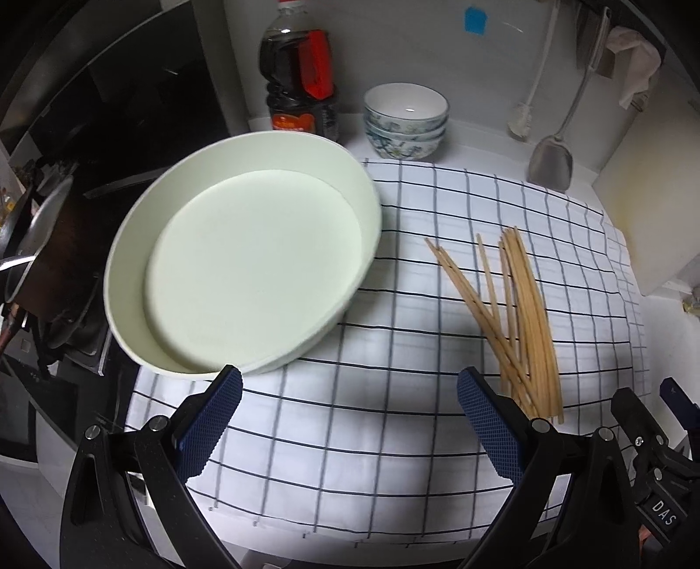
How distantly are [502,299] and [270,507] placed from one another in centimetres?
31.8

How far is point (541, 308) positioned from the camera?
10.08 inches

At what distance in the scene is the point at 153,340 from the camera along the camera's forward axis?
22.0 centimetres

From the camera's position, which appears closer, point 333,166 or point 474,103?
point 333,166

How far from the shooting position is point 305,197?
11.80 inches

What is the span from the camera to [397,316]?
0.261 metres

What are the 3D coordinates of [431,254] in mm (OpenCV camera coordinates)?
(92, -43, 293)

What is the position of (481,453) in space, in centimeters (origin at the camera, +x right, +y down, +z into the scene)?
(12.3, 15.2, 19.9)

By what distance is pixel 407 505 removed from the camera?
178 millimetres

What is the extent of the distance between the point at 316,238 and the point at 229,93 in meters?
0.299

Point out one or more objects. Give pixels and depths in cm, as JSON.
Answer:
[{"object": "white round container", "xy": [245, 272], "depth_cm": 25.7}]

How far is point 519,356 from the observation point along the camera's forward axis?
0.240 meters

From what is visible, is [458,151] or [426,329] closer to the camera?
[426,329]

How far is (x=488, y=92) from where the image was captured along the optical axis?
0.304m

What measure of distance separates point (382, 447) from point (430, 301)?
0.151 m

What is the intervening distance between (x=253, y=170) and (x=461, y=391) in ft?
1.146

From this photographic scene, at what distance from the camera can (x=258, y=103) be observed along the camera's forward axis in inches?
14.43

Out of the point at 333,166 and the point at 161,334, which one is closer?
the point at 161,334
